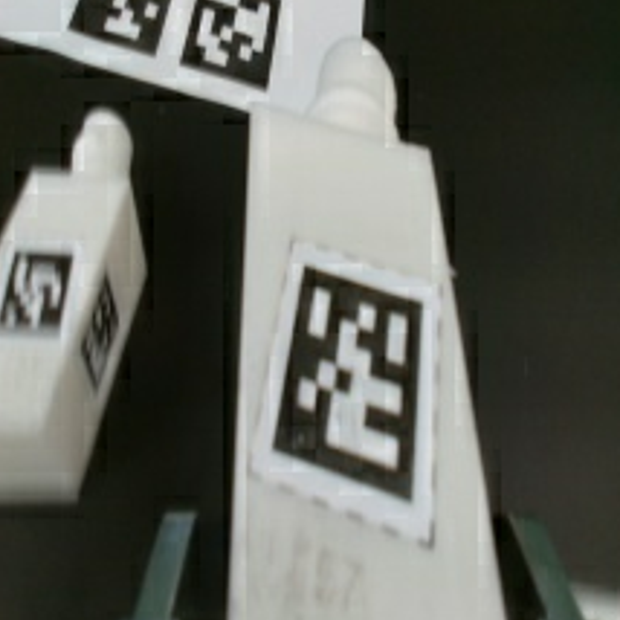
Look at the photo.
Determine the distance from point (x=105, y=343) to point (x=97, y=485). [cm] 3.0 cm
Find the distance between point (x=97, y=485) and the camera. [cm] 17.3 cm
How far is point (x=47, y=520) from where the picture was taken? [cm] 16.7 cm
